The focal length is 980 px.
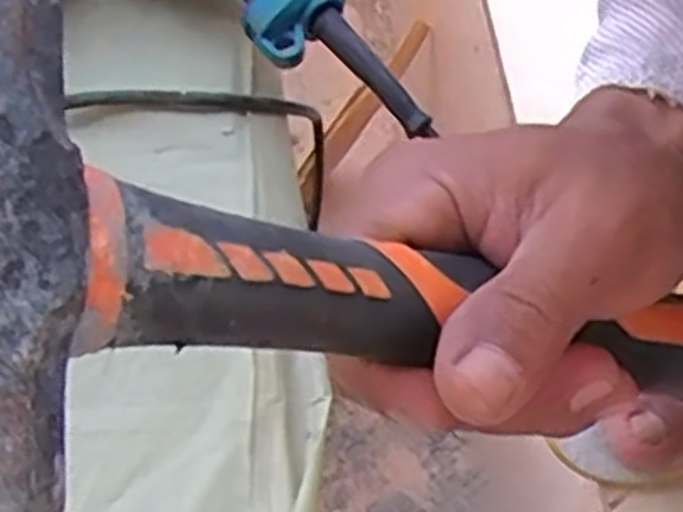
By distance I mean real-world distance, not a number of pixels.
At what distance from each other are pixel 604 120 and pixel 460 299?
77 millimetres

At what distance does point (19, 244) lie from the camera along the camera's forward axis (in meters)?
0.16

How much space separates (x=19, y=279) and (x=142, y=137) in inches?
14.41

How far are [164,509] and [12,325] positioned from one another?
26.5 cm

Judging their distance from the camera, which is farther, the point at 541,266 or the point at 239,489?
the point at 239,489

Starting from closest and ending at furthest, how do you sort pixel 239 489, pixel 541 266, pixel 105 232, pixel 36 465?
1. pixel 36 465
2. pixel 105 232
3. pixel 541 266
4. pixel 239 489

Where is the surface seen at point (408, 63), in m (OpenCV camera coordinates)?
(0.049, -0.142, 0.749)

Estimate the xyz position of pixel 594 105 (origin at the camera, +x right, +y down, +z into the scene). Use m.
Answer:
(0.073, -0.043, 0.291)

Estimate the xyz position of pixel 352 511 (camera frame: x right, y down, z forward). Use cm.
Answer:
(0.8, 17.8, 67.4)

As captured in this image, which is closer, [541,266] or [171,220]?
[171,220]

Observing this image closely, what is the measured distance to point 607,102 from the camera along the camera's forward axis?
0.29 m

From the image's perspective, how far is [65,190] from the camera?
0.550 feet

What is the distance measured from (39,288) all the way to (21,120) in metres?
0.03

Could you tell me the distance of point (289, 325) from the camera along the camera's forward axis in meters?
0.21

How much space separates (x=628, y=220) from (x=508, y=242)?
2.9 cm

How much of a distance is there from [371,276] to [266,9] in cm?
31.4

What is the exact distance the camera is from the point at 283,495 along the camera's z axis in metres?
0.41

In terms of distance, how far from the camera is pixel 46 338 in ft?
0.52

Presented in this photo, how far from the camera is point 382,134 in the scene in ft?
2.82

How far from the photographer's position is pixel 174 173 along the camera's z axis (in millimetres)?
517

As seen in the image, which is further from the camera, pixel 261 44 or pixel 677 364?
pixel 261 44

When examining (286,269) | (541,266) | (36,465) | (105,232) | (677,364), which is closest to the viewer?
(36,465)

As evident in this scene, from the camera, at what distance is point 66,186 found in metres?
0.17
